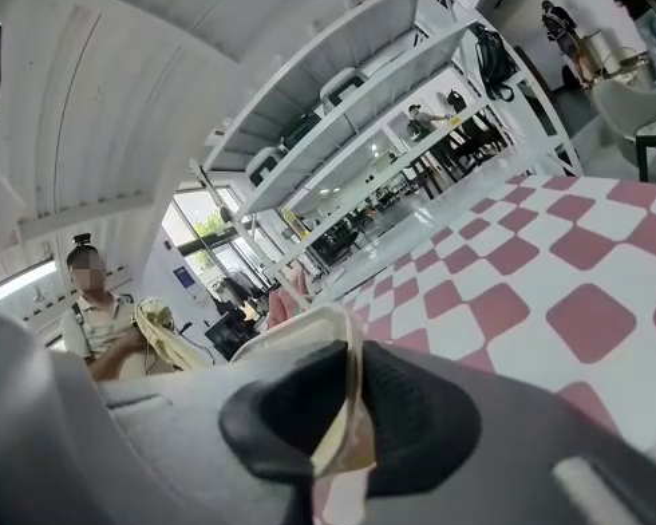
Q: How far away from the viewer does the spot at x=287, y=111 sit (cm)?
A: About 130 centimeters
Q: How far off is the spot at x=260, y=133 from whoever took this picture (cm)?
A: About 134 centimeters
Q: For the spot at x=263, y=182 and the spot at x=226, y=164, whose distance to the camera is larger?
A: The spot at x=226, y=164
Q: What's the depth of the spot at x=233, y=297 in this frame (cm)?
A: About 480 centimeters
